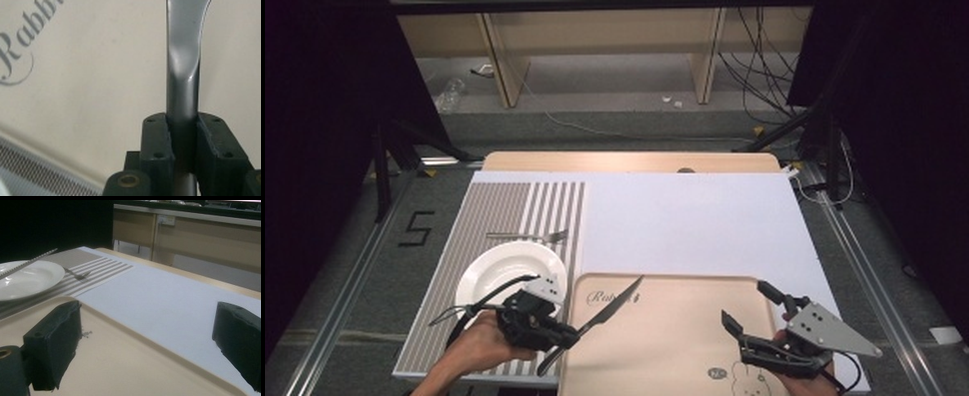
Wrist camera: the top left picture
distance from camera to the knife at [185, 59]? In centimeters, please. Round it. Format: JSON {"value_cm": 9}
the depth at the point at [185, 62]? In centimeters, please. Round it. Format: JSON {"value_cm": 9}
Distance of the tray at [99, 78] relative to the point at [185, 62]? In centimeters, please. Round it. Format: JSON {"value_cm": 11}
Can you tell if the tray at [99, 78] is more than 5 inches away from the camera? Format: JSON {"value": true}
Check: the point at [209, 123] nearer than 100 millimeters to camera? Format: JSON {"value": true}
